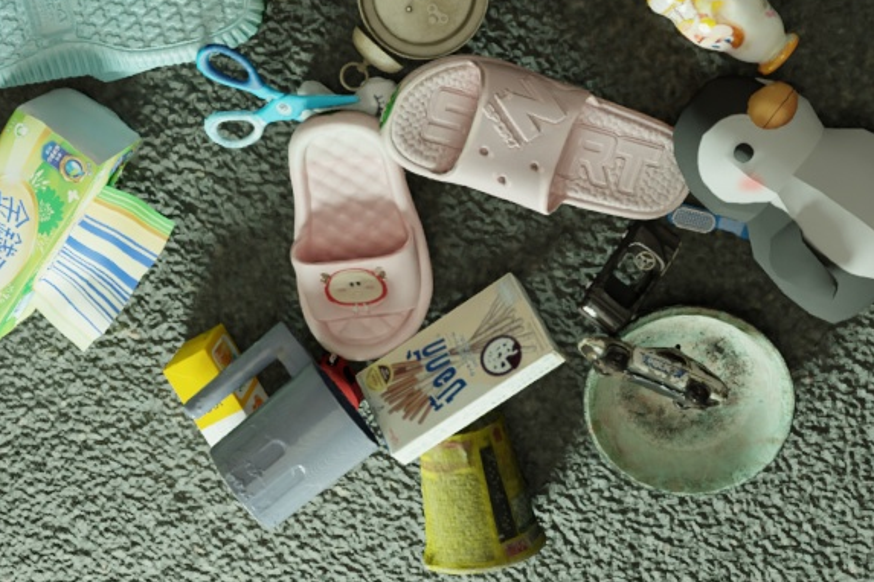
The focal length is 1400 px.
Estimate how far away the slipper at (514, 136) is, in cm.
99.3
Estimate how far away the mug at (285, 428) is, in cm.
106.5
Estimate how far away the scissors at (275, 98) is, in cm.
102.6
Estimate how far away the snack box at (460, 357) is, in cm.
107.2
